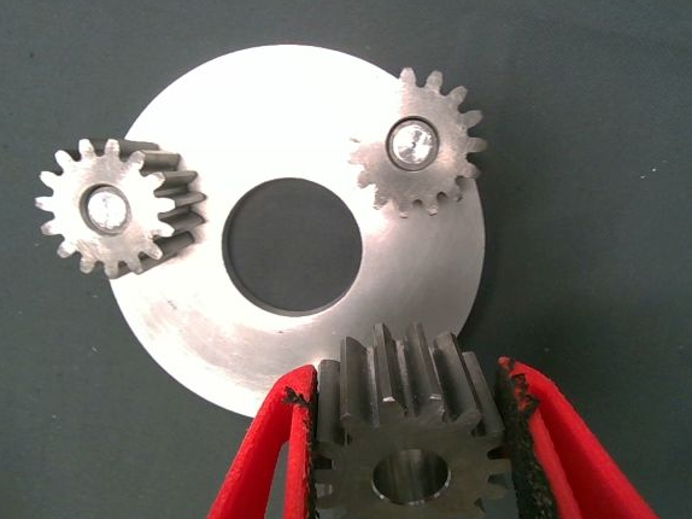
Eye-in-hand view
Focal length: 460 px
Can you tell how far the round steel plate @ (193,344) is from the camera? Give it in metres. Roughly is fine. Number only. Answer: 0.18
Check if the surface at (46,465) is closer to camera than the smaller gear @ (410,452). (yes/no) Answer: No
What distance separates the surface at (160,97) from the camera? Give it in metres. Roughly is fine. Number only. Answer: 0.16
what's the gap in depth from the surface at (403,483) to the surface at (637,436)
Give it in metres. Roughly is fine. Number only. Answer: 0.09
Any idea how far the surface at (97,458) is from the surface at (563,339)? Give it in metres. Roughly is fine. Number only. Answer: 0.19
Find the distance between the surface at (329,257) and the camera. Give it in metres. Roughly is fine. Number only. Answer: 0.17
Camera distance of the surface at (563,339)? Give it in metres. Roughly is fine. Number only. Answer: 0.18
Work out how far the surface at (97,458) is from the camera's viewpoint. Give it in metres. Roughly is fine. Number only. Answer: 0.20
